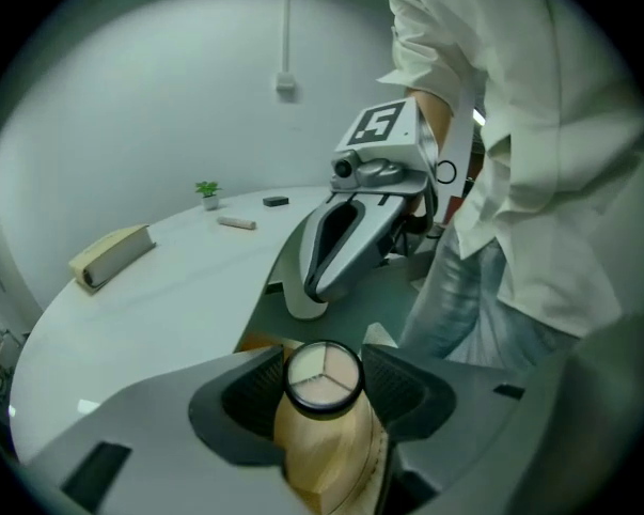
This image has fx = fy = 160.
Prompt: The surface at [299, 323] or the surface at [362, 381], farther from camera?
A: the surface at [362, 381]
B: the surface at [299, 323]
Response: B

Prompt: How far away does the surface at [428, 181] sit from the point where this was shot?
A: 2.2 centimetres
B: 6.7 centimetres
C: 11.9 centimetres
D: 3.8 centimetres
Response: C

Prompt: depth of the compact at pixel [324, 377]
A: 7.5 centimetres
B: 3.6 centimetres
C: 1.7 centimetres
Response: A

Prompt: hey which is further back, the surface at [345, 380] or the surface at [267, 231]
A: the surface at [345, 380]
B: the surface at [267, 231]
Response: B

